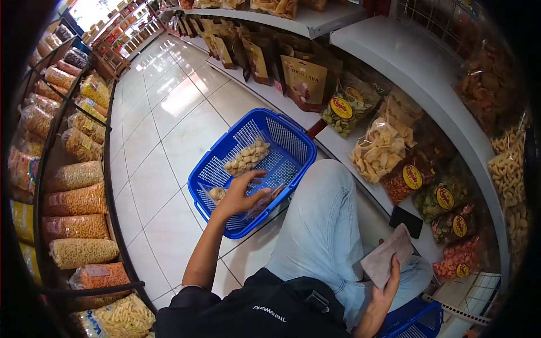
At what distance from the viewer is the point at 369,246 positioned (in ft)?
1.811

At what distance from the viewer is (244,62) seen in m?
0.719

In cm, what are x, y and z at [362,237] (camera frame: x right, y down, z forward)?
(35.0, 27.0, 57.3)

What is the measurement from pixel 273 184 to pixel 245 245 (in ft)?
0.943

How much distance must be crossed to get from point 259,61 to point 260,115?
25.6 cm

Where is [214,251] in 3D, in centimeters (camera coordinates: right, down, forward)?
(-15.2, 21.7, 39.4)

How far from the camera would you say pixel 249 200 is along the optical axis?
0.444m

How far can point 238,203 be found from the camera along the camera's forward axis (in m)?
0.429

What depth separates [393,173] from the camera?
479 millimetres

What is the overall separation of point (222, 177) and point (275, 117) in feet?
1.031

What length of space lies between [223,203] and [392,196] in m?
0.550

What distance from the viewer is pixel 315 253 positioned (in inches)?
16.68

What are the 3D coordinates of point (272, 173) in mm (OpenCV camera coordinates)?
(-2, 21, 730)

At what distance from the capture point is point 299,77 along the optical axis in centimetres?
55.1

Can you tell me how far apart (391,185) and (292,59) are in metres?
0.552

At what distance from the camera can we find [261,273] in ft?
1.641

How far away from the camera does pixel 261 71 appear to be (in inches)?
26.89
